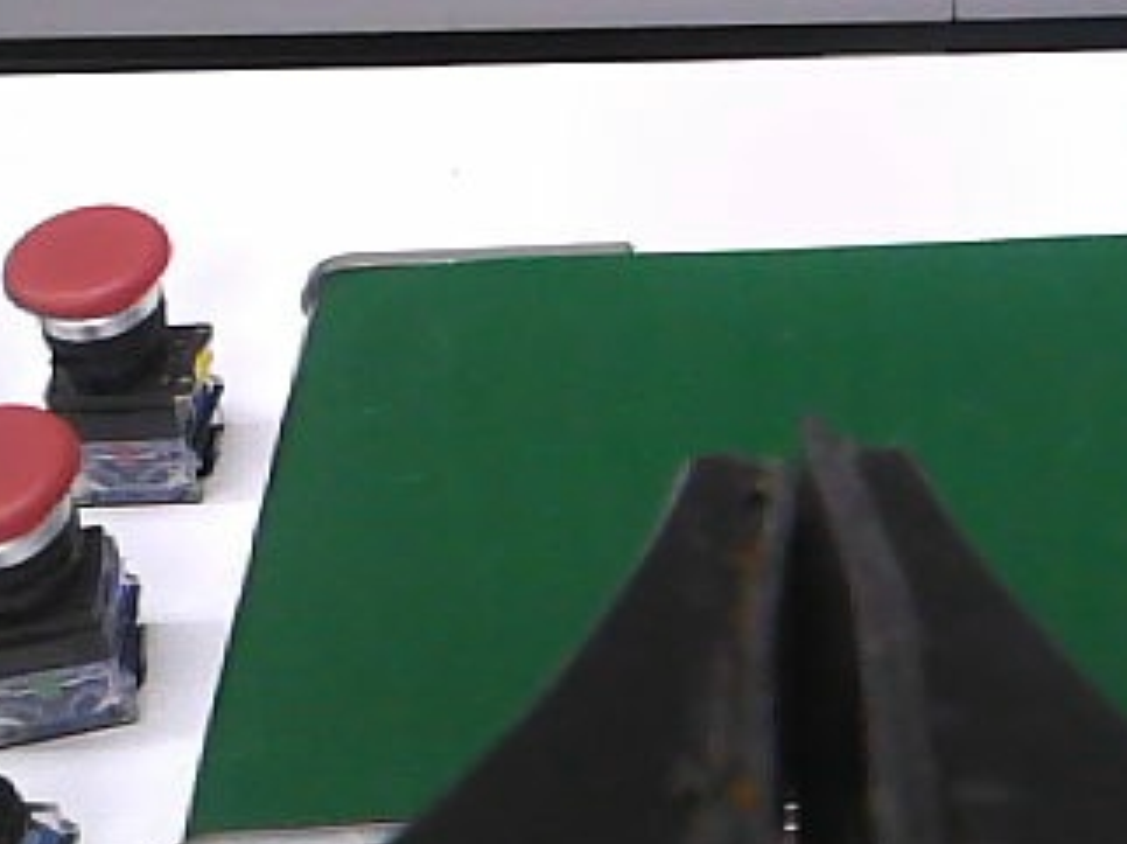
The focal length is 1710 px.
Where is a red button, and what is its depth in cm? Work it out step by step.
Pixel: (89, 264)
Endpoints: (8, 262), (166, 262)
Span in pixels = 166 - 8 = 158 px
Physical span ≈ 3.6 cm
Depth = focal length * physical span / span in pixels = 1710 * 3.6 / 158 = 39.0 cm
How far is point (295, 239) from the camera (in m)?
0.53
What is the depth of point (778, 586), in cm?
9.8
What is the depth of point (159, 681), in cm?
40.6
